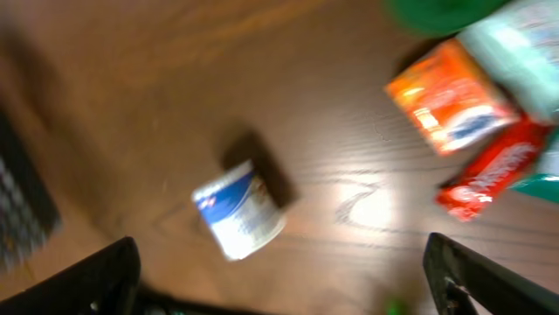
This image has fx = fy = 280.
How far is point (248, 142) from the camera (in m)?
0.335
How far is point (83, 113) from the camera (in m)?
0.459
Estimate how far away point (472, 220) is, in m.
0.257
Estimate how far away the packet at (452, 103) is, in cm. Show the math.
Physical size ≈ 7.2 cm
Endpoints: (418, 61), (481, 138)
Size in the image = √((481 − 418)² + (138 − 61)²) = 99 px
Distance = focal length × physical size ÷ size in the image = 280 × 7.2 ÷ 99 = 20.4 cm
